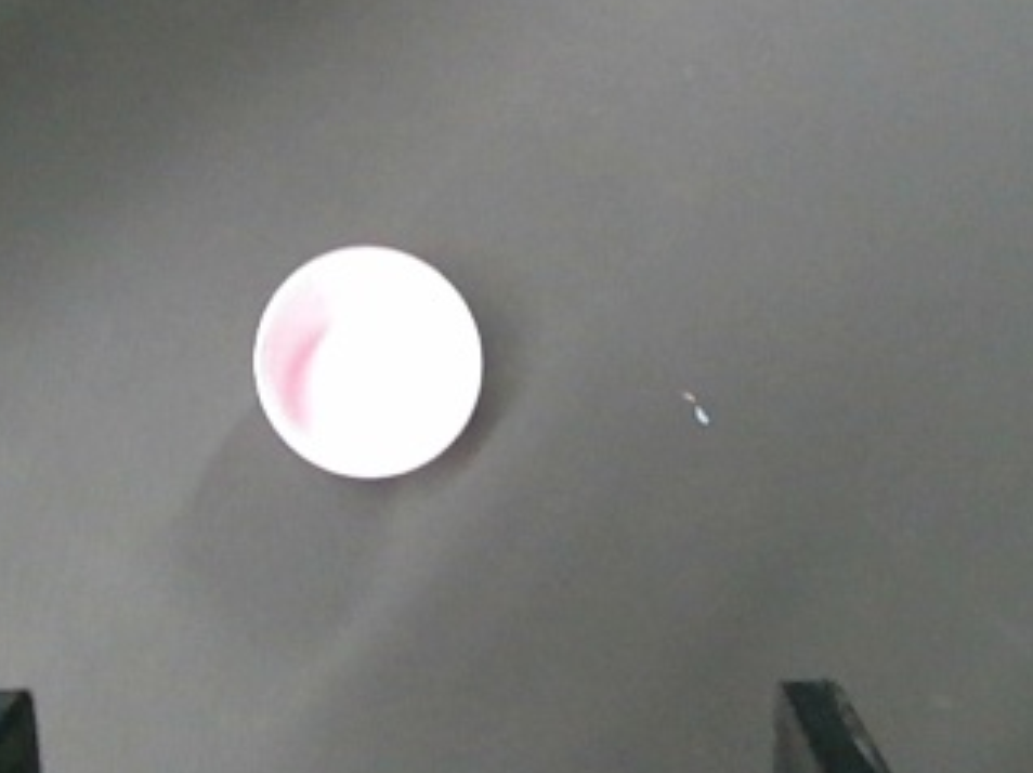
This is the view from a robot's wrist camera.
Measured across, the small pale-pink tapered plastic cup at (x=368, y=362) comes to 7.8 cm.
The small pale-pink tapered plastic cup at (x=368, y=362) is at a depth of 45.4 cm.
